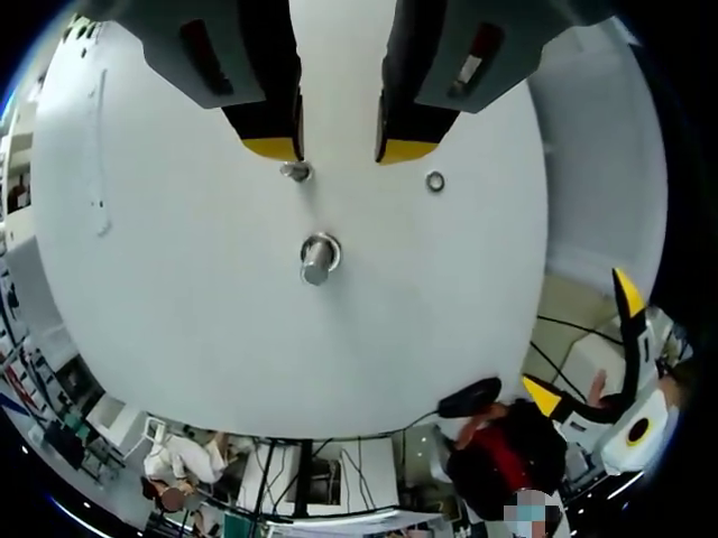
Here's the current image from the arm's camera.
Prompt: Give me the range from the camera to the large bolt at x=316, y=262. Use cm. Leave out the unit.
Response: 16.2

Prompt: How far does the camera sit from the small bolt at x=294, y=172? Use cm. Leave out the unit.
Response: 15.4

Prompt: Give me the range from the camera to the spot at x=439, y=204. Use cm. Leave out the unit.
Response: 21.0

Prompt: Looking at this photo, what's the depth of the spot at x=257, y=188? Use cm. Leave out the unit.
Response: 20.4

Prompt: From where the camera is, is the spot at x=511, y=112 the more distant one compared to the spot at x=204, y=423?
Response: No.

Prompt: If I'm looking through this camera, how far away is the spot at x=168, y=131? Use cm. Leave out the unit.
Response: 17.7

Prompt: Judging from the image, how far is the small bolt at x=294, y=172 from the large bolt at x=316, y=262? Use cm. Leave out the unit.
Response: 6.6

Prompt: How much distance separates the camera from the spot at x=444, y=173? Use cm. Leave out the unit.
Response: 20.0

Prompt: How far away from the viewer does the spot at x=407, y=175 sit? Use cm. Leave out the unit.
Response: 20.1

